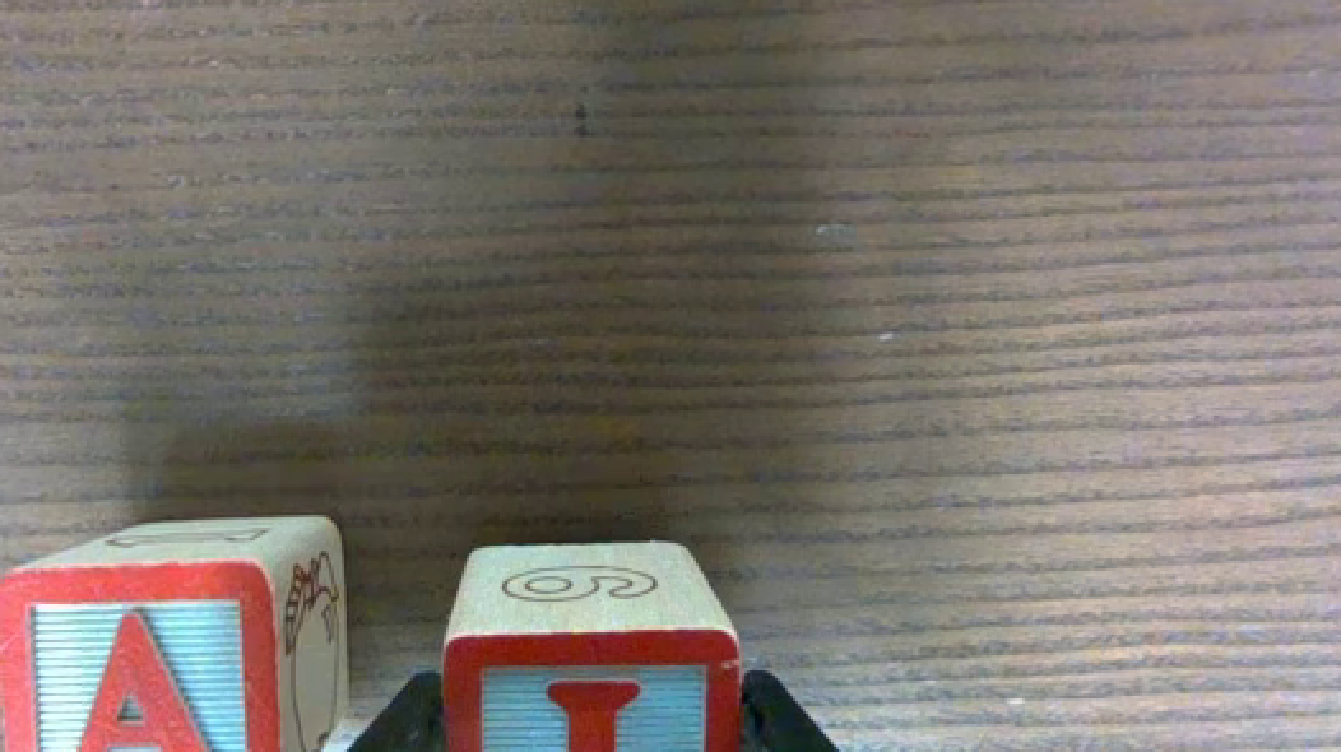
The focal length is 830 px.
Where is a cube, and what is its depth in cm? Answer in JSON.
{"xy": [172, 623], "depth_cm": 8.9}
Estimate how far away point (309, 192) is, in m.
0.115
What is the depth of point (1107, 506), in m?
0.123
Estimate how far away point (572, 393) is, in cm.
11.9
